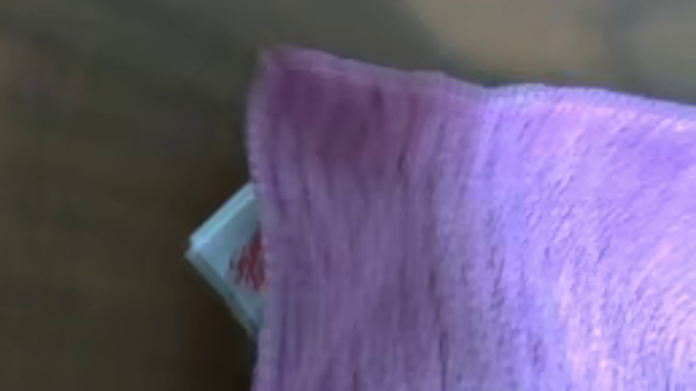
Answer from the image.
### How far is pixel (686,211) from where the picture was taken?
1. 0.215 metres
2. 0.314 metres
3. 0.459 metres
1. 0.215 metres

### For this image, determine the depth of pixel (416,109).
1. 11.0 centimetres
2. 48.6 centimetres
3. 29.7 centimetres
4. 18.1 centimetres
4. 18.1 centimetres

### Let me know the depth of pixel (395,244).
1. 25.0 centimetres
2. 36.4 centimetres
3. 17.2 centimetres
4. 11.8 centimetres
3. 17.2 centimetres

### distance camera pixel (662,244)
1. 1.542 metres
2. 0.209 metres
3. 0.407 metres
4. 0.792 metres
2. 0.209 metres

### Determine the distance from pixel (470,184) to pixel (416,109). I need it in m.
0.019 metres

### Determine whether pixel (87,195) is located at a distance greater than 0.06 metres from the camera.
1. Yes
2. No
1. Yes

